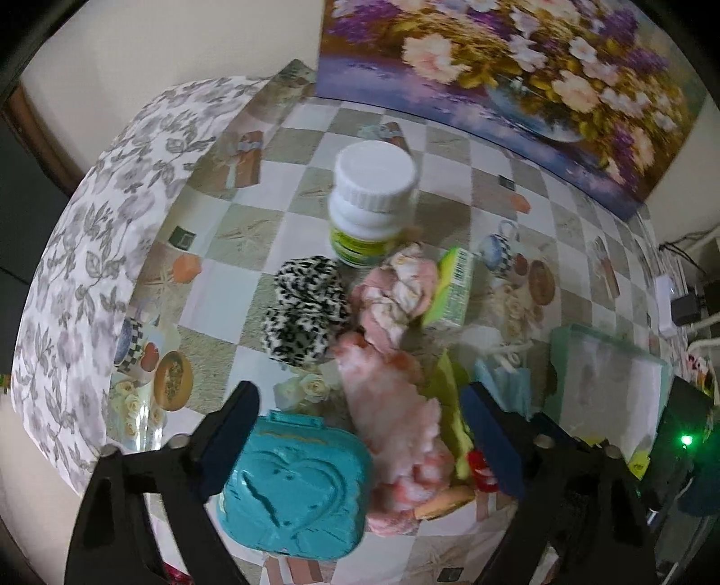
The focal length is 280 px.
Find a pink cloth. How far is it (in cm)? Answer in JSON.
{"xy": [396, 293], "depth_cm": 19.9}
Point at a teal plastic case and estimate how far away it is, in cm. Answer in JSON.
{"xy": [296, 492], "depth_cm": 11.0}
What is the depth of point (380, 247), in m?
0.199
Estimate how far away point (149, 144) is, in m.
0.278
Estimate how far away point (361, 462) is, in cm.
12.1
